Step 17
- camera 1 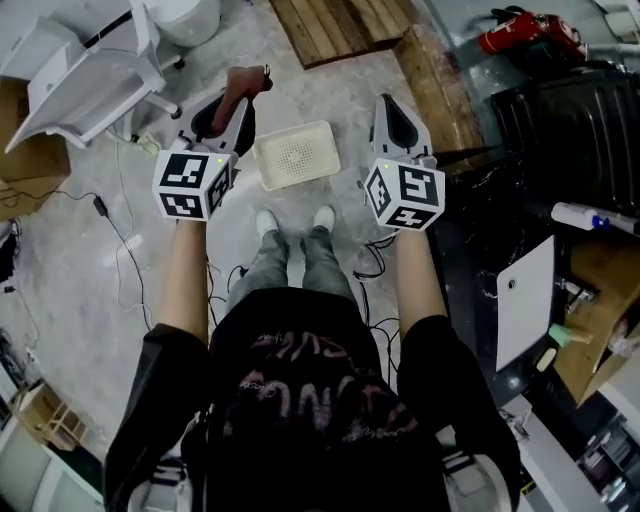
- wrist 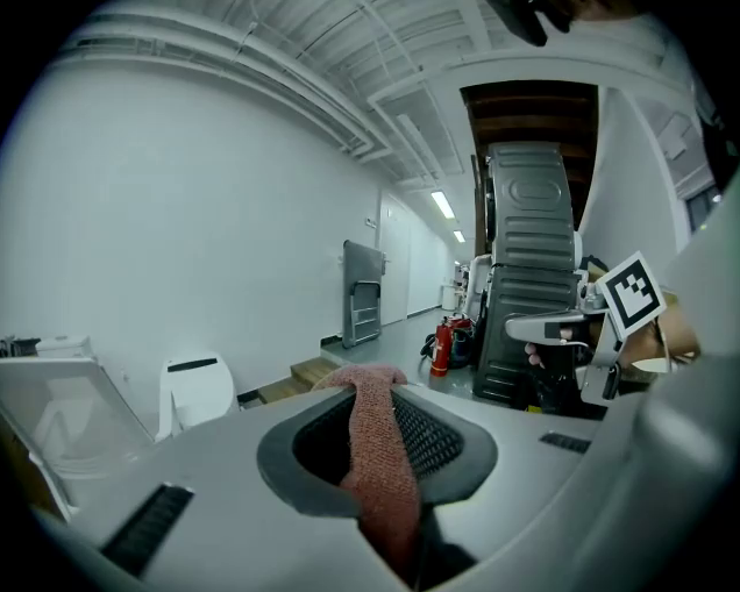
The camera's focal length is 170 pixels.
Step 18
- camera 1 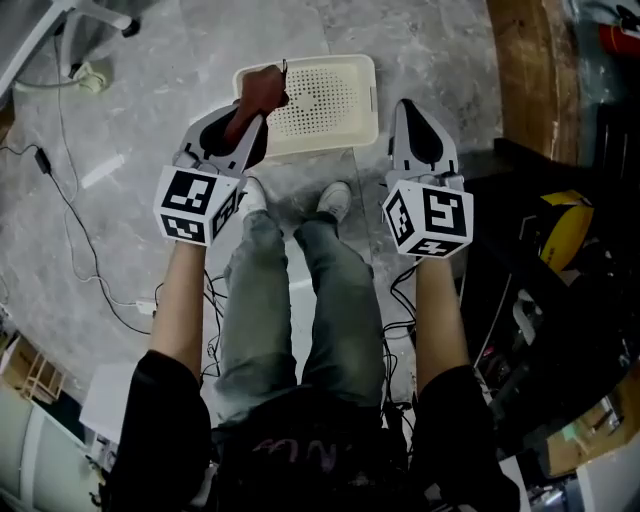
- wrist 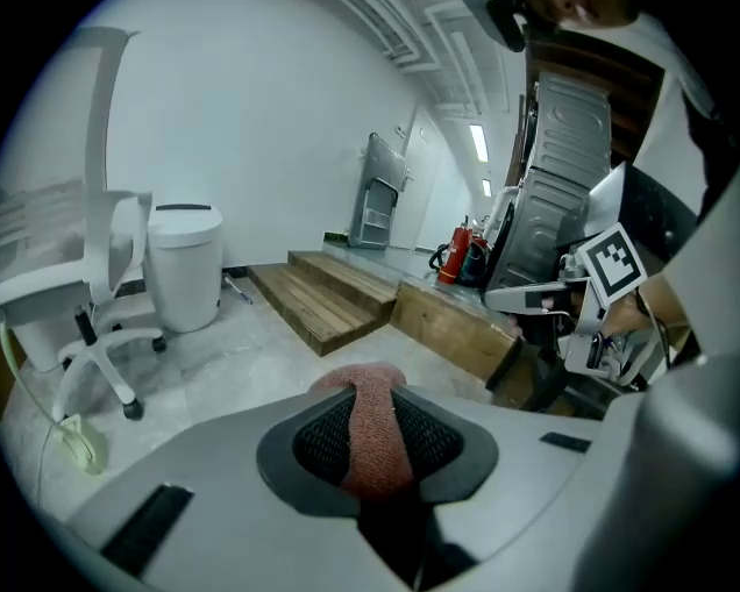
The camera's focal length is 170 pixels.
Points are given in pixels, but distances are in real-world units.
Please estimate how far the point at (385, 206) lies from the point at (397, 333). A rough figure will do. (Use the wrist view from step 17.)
approx. 1.9 metres
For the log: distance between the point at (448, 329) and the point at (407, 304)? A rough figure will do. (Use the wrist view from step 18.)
approx. 0.3 metres
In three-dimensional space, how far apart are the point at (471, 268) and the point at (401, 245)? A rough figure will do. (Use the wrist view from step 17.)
approx. 1.5 metres
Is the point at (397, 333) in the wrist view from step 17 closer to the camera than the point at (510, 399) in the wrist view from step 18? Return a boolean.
false
